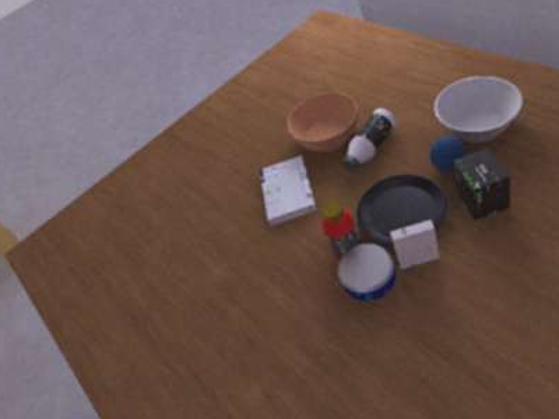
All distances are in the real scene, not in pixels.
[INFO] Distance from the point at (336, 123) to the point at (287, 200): 22.0 centimeters
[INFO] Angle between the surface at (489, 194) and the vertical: 0°
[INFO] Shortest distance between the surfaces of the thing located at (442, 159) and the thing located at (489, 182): 2.6 centimeters
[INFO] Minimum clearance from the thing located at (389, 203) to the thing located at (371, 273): 1.3 centimeters
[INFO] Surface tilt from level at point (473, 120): 0°
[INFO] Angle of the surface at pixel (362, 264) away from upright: 90°
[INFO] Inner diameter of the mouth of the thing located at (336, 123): 13.9 centimeters
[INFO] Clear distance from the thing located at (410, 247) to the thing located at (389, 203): 1.3 centimeters
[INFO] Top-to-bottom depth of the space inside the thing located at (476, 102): 5.3 centimeters
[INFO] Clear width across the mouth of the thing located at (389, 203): 14.7 centimeters
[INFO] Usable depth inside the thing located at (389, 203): 1.1 centimeters
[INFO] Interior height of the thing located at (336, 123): 5.0 centimeters
